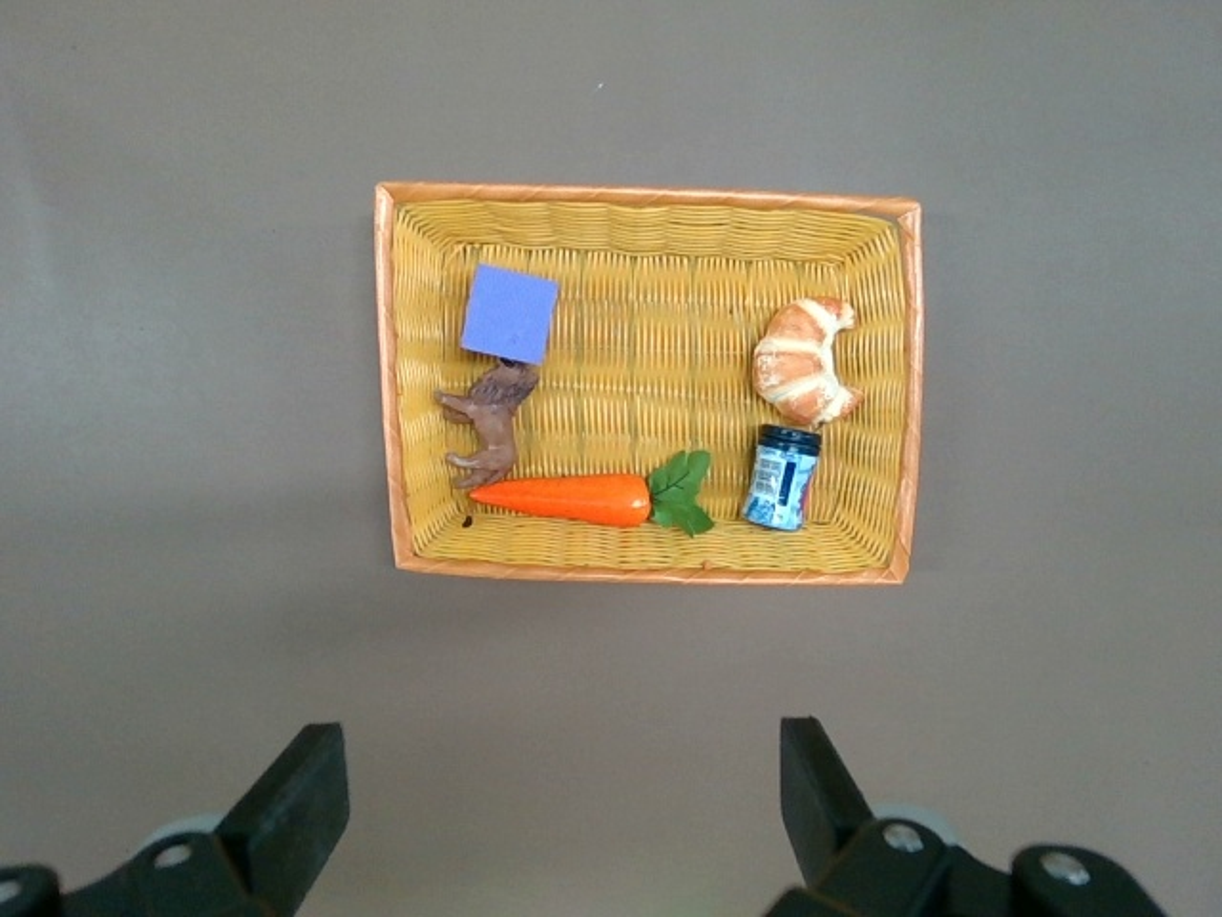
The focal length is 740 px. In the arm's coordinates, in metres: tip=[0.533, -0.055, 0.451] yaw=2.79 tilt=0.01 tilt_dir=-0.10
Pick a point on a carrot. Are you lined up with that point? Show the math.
Carrot: pixel (625, 501)
Where the gripper would land: (602, 469)
Error right in the picture ≈ 0.018 m
Error up in the picture ≈ -0.022 m
Picture right, in the arm's axes = (cos(yaw), sin(yaw)) = (cos(2.79), sin(2.79)) = (-0.939, 0.344)
Picture up, in the arm's axes = (-sin(yaw), cos(yaw)) = (-0.344, -0.939)
Move = error right × picture right + error up × picture up = 0.018 × (-0.939, 0.344) + (-0.022) × (-0.344, -0.939) = (-0.009, 0.027) m
Goal = tip + move = (0.533, -0.055) + (-0.009, 0.027) = (0.524, -0.028) m
Length of the move = √((-0.009)² + 0.027²) = 0.028 m
Lined up (within 0.02 m)? 0.028 ≥ 0.02, so no
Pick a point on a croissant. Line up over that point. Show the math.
Croissant: pixel (795, 371)
Where the gripper would land: (602, 469)
Error right in the picture ≈ 0.147 m
Error up in the picture ≈ 0.077 m
Picture right, in the arm's axes = (cos(yaw), sin(yaw)) = (cos(2.79), sin(2.79)) = (-0.939, 0.344)
Picture up, in the arm's axes = (-sin(yaw), cos(yaw)) = (-0.344, -0.939)
Move = error right × picture right + error up × picture up = 0.147 × (-0.939, 0.344) + 0.077 × (-0.344, -0.939) = (-0.165, -0.022) m
Goal = tip + move = (0.533, -0.055) + (-0.165, -0.022) = (0.368, -0.077) m
Length of the move = √((-0.165)² + (-0.022)²) = 0.166 m
Lined up before the move (within 0.02 m)? 0.166 ≥ 0.02, so no
